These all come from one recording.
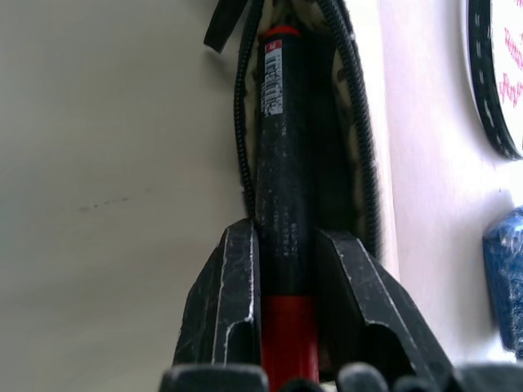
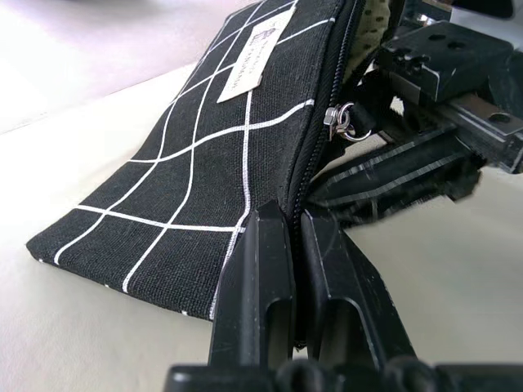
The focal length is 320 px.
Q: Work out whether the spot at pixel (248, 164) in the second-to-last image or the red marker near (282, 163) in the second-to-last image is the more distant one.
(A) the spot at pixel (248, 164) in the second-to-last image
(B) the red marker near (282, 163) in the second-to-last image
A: (A) the spot at pixel (248, 164) in the second-to-last image
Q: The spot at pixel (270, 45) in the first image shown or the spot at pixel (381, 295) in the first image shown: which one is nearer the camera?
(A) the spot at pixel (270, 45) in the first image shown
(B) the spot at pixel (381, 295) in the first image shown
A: (B) the spot at pixel (381, 295) in the first image shown
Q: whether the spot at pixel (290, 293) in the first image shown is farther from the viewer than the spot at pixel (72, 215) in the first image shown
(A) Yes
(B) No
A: (B) No
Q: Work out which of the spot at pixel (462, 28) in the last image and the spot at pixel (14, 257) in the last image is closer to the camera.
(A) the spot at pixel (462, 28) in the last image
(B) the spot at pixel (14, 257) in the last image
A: (A) the spot at pixel (462, 28) in the last image
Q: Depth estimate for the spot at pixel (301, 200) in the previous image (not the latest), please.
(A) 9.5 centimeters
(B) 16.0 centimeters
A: (A) 9.5 centimeters
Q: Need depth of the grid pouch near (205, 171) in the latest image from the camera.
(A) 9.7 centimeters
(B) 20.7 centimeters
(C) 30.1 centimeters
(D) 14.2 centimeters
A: (D) 14.2 centimeters
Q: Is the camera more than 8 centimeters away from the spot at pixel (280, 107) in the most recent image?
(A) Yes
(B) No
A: (A) Yes
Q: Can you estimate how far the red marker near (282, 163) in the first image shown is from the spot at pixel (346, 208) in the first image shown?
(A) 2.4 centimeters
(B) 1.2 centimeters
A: (A) 2.4 centimeters
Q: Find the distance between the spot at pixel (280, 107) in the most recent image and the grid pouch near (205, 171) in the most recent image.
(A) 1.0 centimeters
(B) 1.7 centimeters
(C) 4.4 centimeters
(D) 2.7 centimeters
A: (C) 4.4 centimeters
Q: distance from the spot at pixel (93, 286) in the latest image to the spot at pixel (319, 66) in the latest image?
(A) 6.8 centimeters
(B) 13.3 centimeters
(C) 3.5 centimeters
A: (B) 13.3 centimeters
